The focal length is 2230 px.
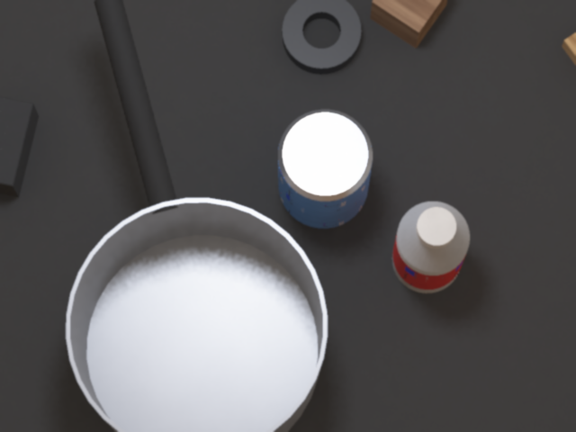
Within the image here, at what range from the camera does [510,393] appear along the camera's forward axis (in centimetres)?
181.2

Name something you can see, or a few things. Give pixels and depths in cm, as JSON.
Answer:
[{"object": "bottle", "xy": [430, 247], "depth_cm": 171.5}, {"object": "pot", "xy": [191, 299], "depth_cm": 182.5}]

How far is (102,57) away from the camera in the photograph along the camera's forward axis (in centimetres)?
187.3

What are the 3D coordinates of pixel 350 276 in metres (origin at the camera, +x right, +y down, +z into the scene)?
(0.051, 0.050, 1.832)

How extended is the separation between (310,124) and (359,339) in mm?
192

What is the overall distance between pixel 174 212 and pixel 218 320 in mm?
116

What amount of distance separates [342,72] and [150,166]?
0.222m

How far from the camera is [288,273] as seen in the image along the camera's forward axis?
1829 millimetres

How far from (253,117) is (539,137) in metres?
0.239

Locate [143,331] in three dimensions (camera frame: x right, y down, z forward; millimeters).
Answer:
(-118, 94, 1819)

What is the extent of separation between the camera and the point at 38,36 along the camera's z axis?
1.876m

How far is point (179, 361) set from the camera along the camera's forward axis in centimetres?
181.4

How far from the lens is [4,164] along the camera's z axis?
1.809 metres

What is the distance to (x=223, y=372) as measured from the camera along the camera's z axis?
5.944 ft

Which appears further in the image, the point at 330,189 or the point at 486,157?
the point at 486,157

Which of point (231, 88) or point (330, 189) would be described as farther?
point (231, 88)

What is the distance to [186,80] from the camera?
6.129 feet
